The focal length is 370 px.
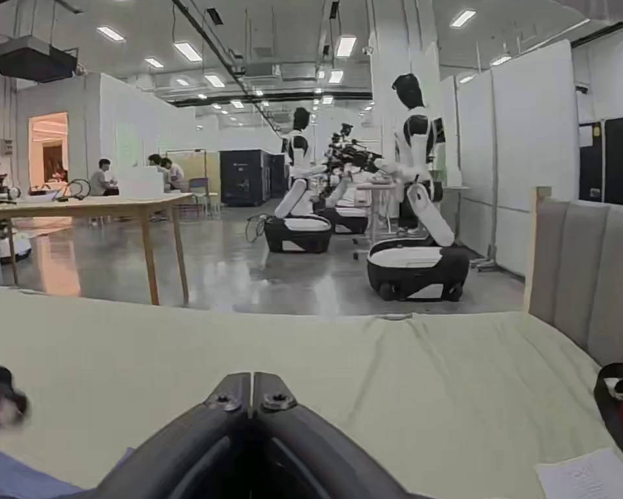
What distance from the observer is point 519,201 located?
274.1cm

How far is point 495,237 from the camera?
312.4cm

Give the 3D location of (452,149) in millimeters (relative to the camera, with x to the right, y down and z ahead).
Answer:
(1639, -1107, 3963)

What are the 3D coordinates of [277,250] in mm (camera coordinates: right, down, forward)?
(-362, 8, 3927)

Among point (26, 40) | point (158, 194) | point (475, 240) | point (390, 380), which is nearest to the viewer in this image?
point (390, 380)

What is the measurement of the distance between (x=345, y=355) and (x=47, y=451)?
25.24 inches

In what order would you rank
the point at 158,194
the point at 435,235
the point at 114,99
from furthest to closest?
the point at 114,99
the point at 435,235
the point at 158,194

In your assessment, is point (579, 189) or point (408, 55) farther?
point (408, 55)

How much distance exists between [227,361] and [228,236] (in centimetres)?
451.1

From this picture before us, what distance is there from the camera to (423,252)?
244.5 cm

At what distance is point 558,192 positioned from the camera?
89.20 inches

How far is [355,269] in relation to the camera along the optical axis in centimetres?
337.3

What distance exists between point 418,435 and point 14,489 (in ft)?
2.000

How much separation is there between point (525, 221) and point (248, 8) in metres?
7.999

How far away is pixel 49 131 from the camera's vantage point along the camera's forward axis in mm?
6168

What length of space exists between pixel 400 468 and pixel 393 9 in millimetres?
6529

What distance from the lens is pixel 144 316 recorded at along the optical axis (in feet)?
3.394

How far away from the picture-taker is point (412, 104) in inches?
94.83

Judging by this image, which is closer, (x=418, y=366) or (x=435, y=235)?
(x=418, y=366)

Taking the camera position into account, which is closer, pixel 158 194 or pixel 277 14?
pixel 158 194

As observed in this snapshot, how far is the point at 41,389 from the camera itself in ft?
1.889

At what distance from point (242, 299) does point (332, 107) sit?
22.410 feet

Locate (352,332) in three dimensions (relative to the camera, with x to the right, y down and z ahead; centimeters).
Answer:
(11.2, 22.0, 96.4)
